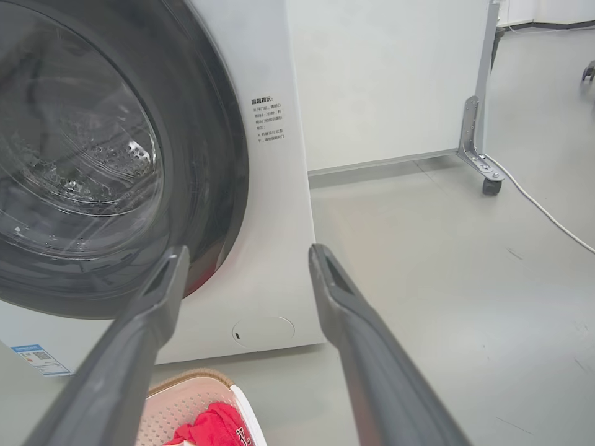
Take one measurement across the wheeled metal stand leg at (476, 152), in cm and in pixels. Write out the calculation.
Actual size ≈ 27.0 cm
Edges: (463, 114), (491, 195)
Apparent size = √((491 − 463)² + (195 − 114)²) = 86 px
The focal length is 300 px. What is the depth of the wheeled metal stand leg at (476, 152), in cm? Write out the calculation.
Depth = focal length × actual size / apparent size = 300 × 27.0 / 86 = 94.2 cm
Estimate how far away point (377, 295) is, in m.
0.702
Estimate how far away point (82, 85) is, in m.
0.352
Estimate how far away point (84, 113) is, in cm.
38.1
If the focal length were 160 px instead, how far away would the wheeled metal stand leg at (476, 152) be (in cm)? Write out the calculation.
Depth = focal length × actual size / apparent size = 160 × 27.0 / 86 = 50.2 cm
